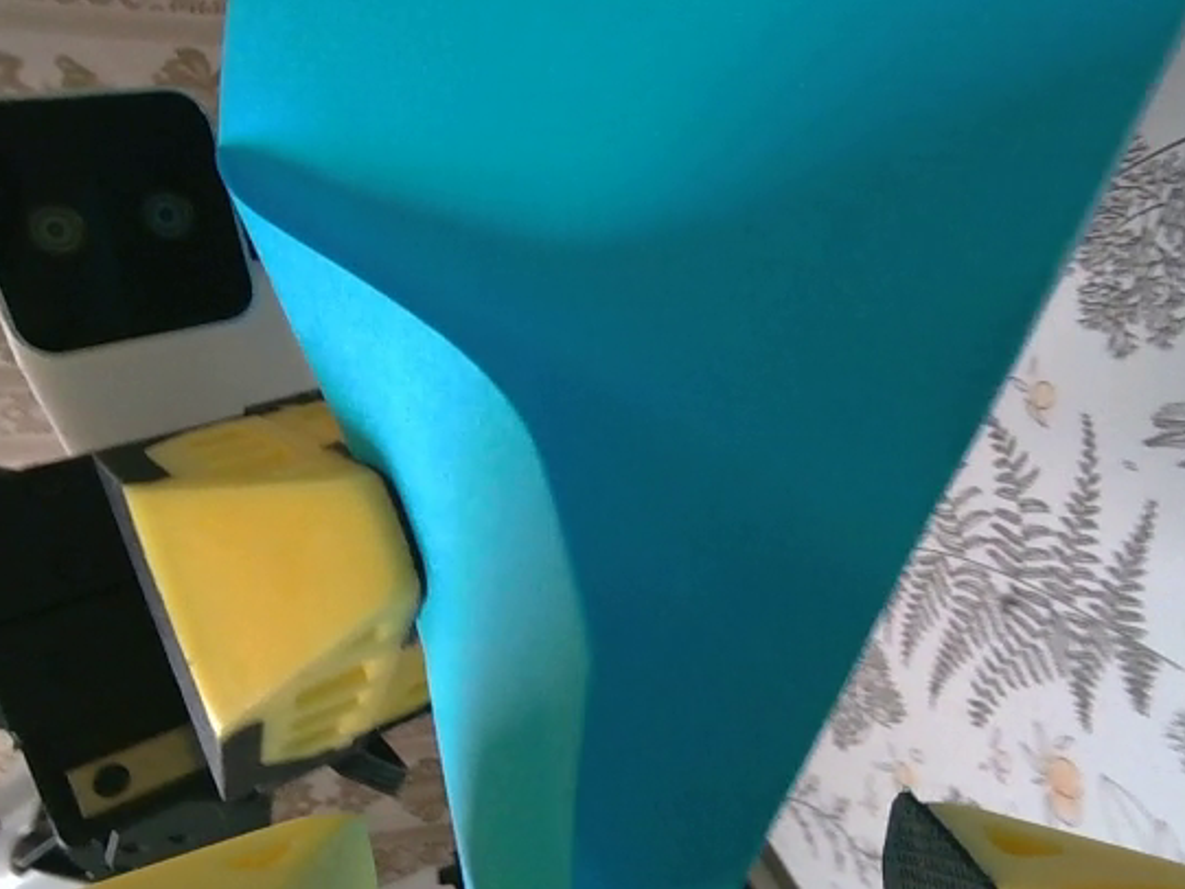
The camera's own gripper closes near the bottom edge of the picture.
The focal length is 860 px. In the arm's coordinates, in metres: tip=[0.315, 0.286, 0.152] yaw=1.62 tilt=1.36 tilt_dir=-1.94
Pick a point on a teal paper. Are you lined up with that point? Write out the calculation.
Teal paper: pixel (666, 285)
Where the gripper would land if lowered straight down: (637, 846)
Error right in the image ≈ 0.016 m
Error up in the image ≈ 0.057 m
Image right, in the arm's axes = (cos(yaw), sin(yaw)) = (cos(1.62), sin(1.62)) = (-0.049, 0.999)
Image up, in the arm's axes = (-sin(yaw), cos(yaw)) = (-0.999, -0.049)
Move = error right * image right + error up * image up = 0.016 * (-0.049, 0.999) + 0.057 * (-0.999, -0.049) = (-0.058, 0.013) m
Goal = tip + move = (0.315, 0.286) + (-0.058, 0.013) = (0.257, 0.299) m
Length of the move = sqrt((-0.058)^2 + 0.013^2) = 0.059 m
Lined up (within 0.02 m)? 0.059 >= 0.02, so no
